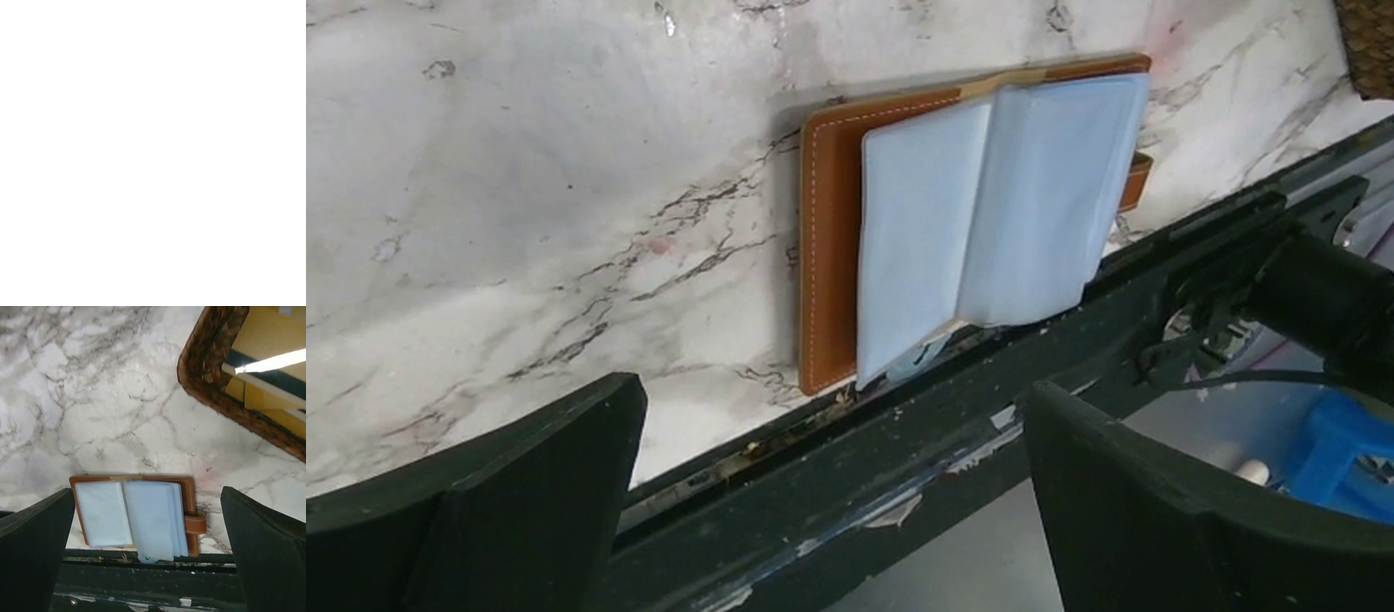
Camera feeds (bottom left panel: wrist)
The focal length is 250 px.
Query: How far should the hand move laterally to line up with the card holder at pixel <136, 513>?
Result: Left: 17 mm.
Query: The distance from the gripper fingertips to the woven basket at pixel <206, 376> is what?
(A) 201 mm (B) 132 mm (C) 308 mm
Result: (B)
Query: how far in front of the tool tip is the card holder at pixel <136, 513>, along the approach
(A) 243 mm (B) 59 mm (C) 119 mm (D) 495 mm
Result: (B)
